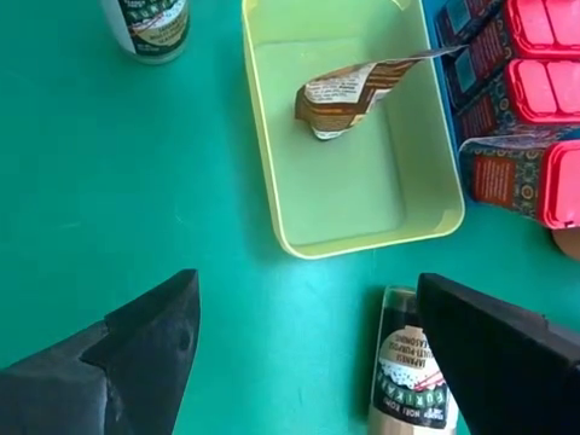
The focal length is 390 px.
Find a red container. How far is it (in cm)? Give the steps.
Location: (569, 183)
Edge pixels: (555, 142), (557, 227)
Size in the image = sqrt((557 - 555)^2 + (227 - 142)^2) = 85 px
Real size: about 4.6 cm
Distance from the camera = focal length * real size / size in the image = 390 * 4.6 / 85 = 21.1 cm
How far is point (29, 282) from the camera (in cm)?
27.7
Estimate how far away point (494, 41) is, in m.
0.281
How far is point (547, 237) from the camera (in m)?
0.347
